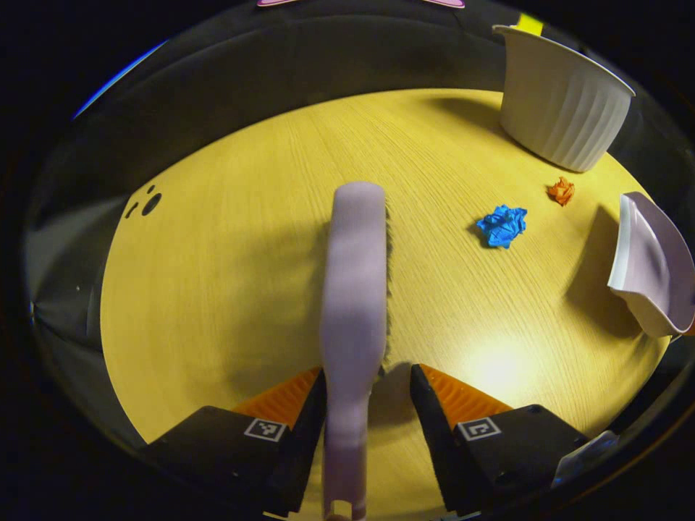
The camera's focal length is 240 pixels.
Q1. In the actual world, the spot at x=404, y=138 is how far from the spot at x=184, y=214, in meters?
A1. about 0.29 meters

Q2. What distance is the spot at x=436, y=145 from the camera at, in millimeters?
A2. about 226 millimeters

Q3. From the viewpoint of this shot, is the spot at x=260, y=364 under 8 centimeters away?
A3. no

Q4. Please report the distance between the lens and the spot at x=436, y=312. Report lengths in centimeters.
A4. about 16 centimeters

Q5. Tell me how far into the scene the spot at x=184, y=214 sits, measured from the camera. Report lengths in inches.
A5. about 9 inches

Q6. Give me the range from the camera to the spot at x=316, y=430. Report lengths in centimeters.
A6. about 9 centimeters

